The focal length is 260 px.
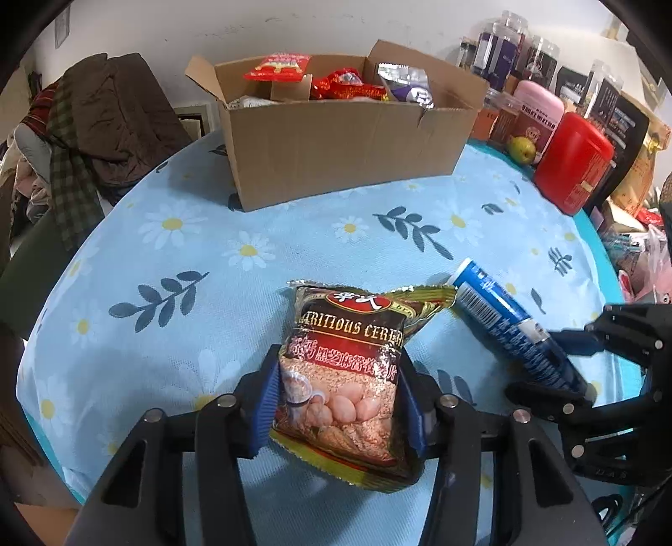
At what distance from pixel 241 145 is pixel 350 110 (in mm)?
74

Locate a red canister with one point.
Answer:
(571,164)

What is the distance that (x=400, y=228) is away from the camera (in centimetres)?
19.0

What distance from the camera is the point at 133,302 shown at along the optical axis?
4.87 inches

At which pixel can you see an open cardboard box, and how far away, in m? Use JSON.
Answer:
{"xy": [349, 147], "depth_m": 0.172}

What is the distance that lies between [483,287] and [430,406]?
92 mm

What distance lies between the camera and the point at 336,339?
0.096 m

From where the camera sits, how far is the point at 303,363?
0.094 m

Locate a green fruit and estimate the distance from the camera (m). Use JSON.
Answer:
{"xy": [522, 149], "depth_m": 0.309}

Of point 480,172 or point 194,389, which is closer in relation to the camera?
point 194,389

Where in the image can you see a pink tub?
[540, 109]

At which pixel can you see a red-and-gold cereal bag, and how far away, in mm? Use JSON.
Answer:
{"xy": [349, 378], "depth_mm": 90}

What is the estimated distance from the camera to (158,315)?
0.407ft

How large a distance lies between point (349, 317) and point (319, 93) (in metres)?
0.330

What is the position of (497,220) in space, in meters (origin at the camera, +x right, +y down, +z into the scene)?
(0.162, -0.063, 0.215)

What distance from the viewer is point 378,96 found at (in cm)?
27.7

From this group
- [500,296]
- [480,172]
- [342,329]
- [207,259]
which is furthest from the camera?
[480,172]

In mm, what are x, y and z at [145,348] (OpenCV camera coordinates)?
(-105, 36, 111)

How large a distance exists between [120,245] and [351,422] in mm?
193

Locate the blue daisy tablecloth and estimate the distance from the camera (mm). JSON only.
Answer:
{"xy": [189, 269], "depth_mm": 145}

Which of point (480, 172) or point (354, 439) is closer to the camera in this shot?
point (354, 439)

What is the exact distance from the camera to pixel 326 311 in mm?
104

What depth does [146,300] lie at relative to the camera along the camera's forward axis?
12.7cm
